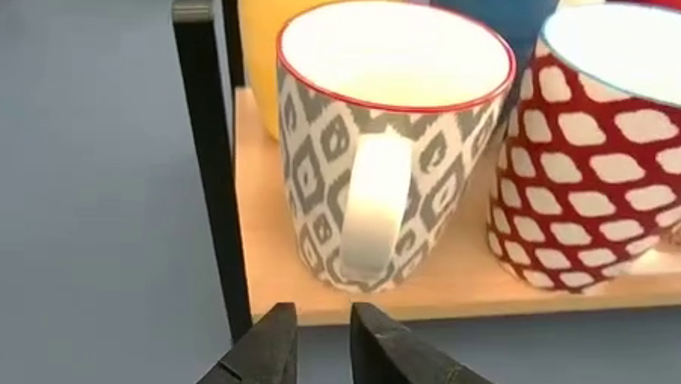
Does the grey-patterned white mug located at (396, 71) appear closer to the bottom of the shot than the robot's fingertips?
No
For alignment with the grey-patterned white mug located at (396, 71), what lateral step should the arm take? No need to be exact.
3 centimetres right
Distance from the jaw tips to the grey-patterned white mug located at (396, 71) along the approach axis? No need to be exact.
11 centimetres
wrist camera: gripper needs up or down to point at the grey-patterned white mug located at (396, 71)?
Up
